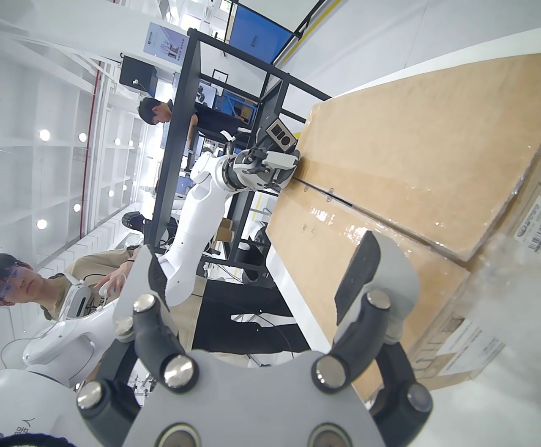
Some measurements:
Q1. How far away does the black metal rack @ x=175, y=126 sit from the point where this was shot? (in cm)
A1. approx. 71.1 cm

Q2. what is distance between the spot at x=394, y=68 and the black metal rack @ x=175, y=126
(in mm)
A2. approx. 1330 mm

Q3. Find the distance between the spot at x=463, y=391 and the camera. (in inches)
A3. approx. 7.8 in

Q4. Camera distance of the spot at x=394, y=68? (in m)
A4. approx. 1.150 m

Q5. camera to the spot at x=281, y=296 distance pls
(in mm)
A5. approx. 1085 mm

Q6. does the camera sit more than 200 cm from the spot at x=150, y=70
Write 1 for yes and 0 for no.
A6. 1

